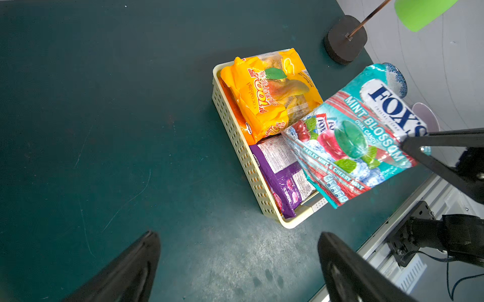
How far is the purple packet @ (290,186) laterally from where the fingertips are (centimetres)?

right: 8.8 centimetres

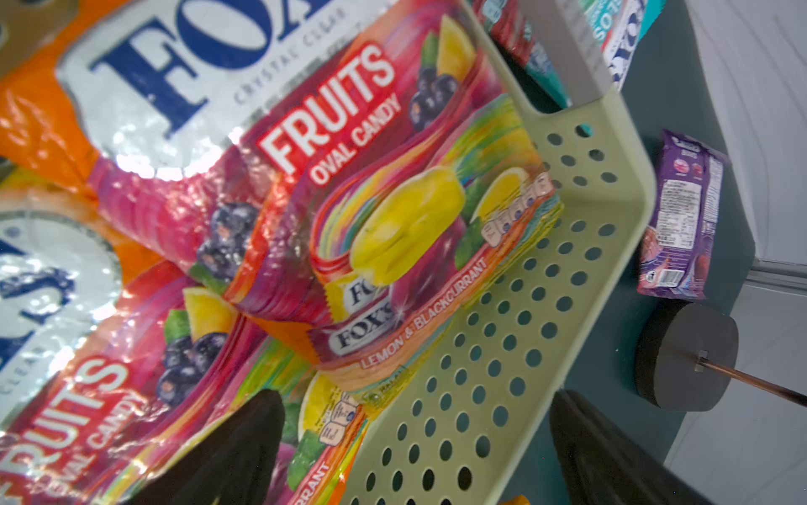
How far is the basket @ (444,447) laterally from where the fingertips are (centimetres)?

right: 1.6 centimetres

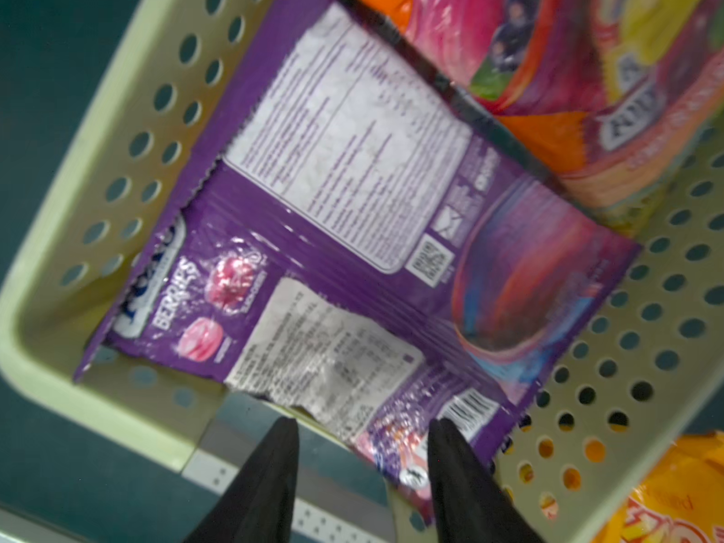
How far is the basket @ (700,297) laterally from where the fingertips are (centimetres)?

right: 14.4 centimetres

